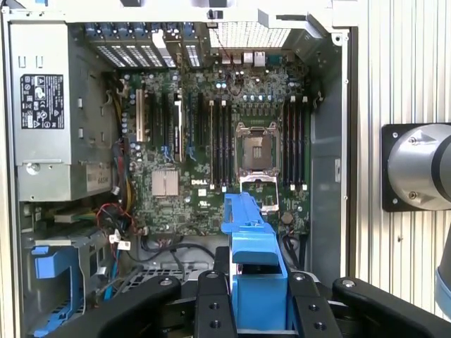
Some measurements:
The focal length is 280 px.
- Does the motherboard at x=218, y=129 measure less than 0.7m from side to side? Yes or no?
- Yes
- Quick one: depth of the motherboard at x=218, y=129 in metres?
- 0.475m
